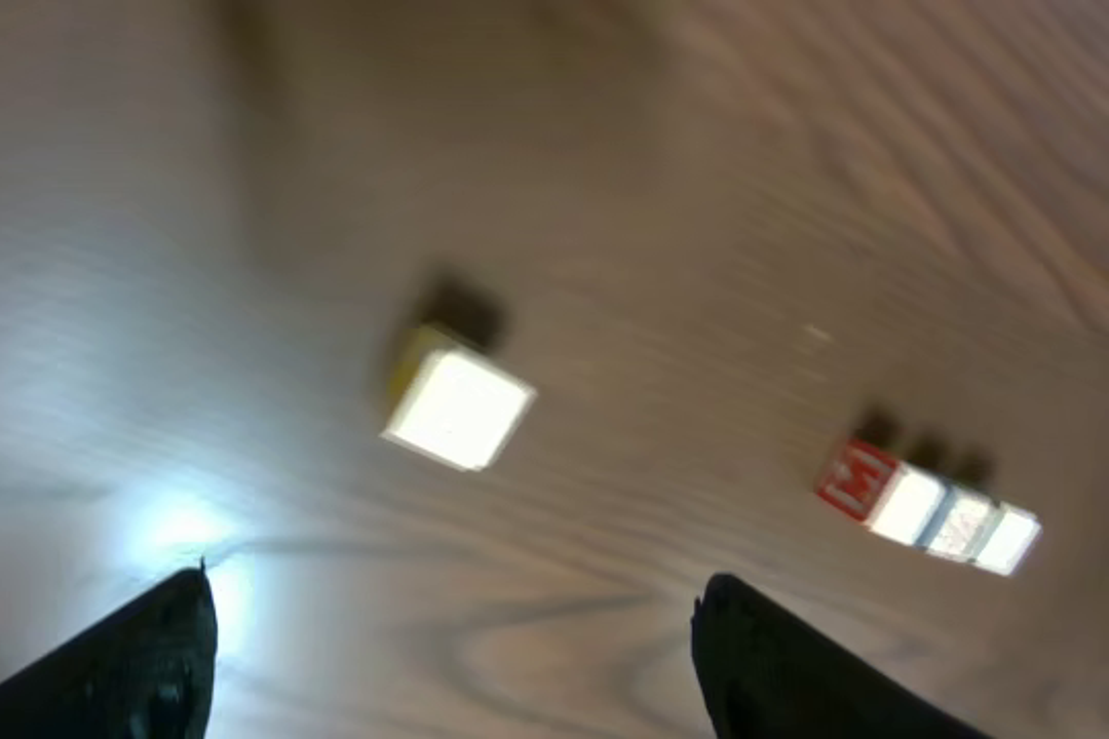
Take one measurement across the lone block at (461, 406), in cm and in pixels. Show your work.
Actual span ≈ 4.3 cm
Edges: (390, 370), (511, 431)
Apparent span = √((511 − 390)² + (431 − 370)²) = 136 px
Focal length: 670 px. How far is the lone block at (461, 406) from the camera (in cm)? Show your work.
Depth = focal length × actual span / apparent span = 670 × 4.3 / 136 = 21.2 cm
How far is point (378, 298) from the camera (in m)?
0.208
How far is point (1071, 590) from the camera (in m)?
0.396
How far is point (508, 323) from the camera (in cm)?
22.4
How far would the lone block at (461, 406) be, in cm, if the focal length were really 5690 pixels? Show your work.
Depth = focal length × actual span / apparent span = 5690 × 4.3 / 136 = 179.9 cm
